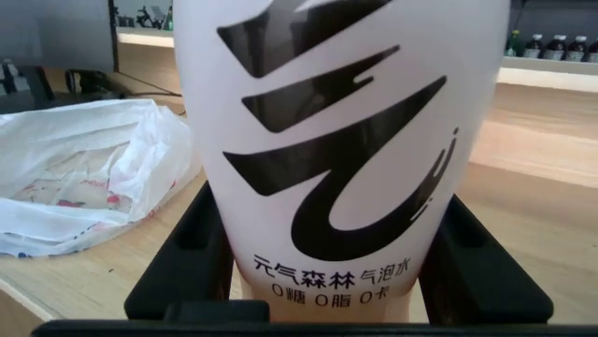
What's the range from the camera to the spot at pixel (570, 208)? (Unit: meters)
About 0.420 metres.
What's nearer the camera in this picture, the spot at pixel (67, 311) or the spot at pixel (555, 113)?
The spot at pixel (67, 311).
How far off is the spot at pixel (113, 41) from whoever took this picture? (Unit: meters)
About 0.641 metres.
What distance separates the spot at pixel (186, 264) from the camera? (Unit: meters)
About 0.073 metres.
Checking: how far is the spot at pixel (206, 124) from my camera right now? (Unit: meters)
About 0.063 metres.
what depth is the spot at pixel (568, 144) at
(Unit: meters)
About 0.440 metres.
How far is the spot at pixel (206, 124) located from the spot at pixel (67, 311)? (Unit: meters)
About 0.315 metres.
